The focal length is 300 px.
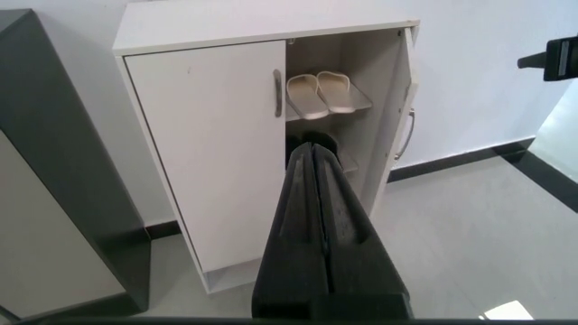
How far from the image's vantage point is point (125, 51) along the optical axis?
14.00 inches
